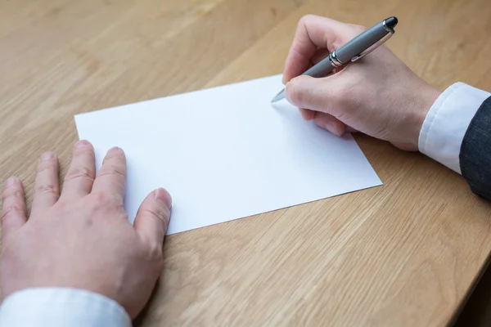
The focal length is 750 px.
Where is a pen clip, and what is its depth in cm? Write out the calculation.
Pixel: (376, 44)
Edges: (352, 61), (393, 29)
Apparent size = sqrt((393 - 352)**2 + (61 - 29)**2) = 52 px
Physical size ~ 4.3 cm
Distance = focal length * physical size / apparent size = 750 * 4.3 / 52 = 62.0 cm
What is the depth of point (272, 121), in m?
0.660
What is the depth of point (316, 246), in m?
0.573
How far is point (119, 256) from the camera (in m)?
0.537
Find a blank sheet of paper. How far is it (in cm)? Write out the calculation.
Pixel: (225, 154)
Edges: (80, 136), (370, 166)
Apparent size = sqrt((370 - 80)**2 + (166 - 136)**2) = 292 px
Physical size ~ 24.6 cm
Distance = focal length * physical size / apparent size = 750 * 24.6 / 292 = 63.2 cm
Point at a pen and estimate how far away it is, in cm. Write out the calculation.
Pixel: (351, 50)
Edges: (271, 100), (397, 22)
Apparent size = sqrt((397 - 271)**2 + (100 - 22)**2) = 148 px
Physical size ~ 12.2 cm
Distance = focal length * physical size / apparent size = 750 * 12.2 / 148 = 61.8 cm
